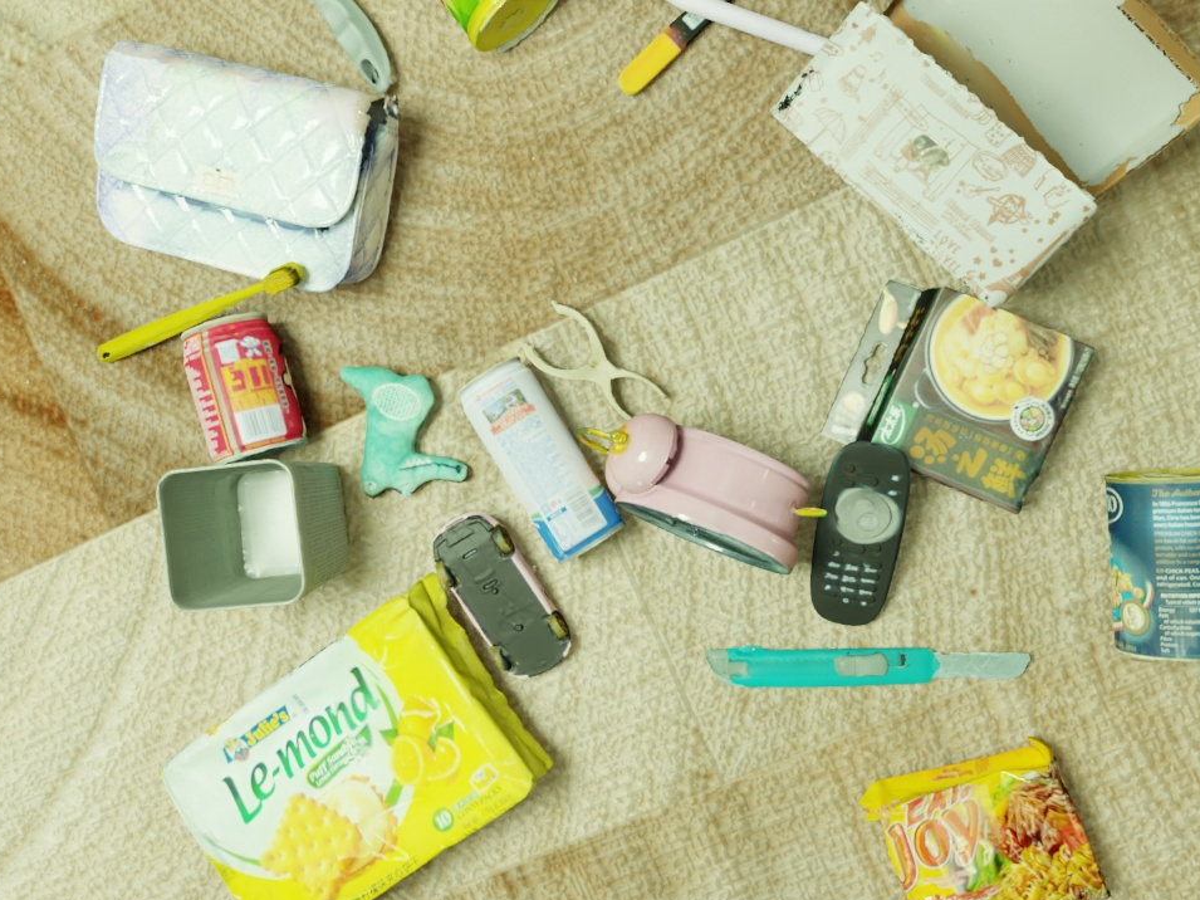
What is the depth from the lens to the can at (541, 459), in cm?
76.5
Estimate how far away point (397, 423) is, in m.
0.777
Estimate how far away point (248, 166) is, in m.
0.731
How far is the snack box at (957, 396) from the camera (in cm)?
73.0
